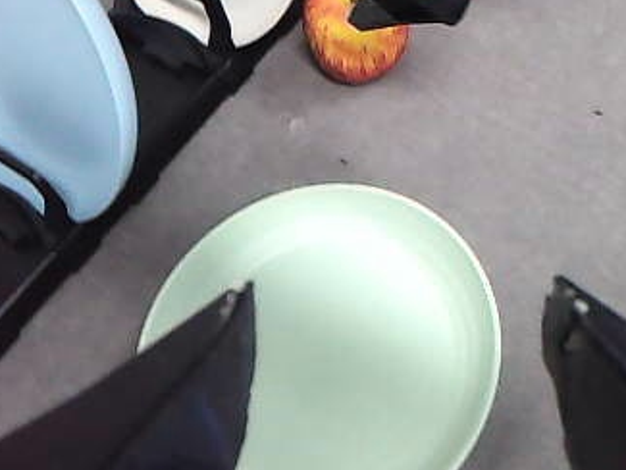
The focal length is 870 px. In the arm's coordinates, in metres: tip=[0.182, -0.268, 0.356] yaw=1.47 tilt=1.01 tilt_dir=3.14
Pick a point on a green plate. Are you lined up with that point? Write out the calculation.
Green plate: at (326, 368)
Where the gripper would land if lowered straight down: below the image
Gap right in the image ≈ -0.098 m
Gap up in the image ≈ 0.129 m
Image right, in the arm's axes = (cos(yaw), sin(yaw)) = (cos(1.47), sin(1.47)) = (0.101, 0.995)
Image up, in the arm's axes = (-sin(yaw), cos(yaw)) = (-0.995, 0.101)
Move = gap right × image right + gap up × image up = -0.098 × (0.101, 0.995) + 0.129 × (-0.995, 0.101) = (-0.138, -0.084) m
New position = tip + move = (0.182, -0.268) + (-0.138, -0.084) = (0.044, -0.352) m
Distance to move = √((-0.138)² + (-0.084)²) = 0.162 m
Lined up (within 0.02 m)? 0.162 ≥ 0.02, so no
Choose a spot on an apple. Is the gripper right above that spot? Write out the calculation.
Apple: at (349, 33)
Where the gripper would land if lowered straight down: below the image
Gap right in the image ≈ -0.077 m
Gap up in the image ≈ 0.320 m
Image right, in the arm's axes = (cos(yaw), sin(yaw)) = (cos(1.47), sin(1.47)) = (0.101, 0.995)
Image up, in the arm's axes = (-sin(yaw), cos(yaw)) = (-0.995, 0.101)
Move = gap right × image right + gap up × image up = -0.077 × (0.101, 0.995) + 0.320 × (-0.995, 0.101) = (-0.326, -0.044) m
New position = tip + move = (0.182, -0.268) + (-0.326, -0.044) = (-0.144, -0.312) m
Distance to move = √((-0.326)² + (-0.044)²) = 0.329 m
Lined up (within 0.02 m)? 0.329 ≥ 0.02, so no
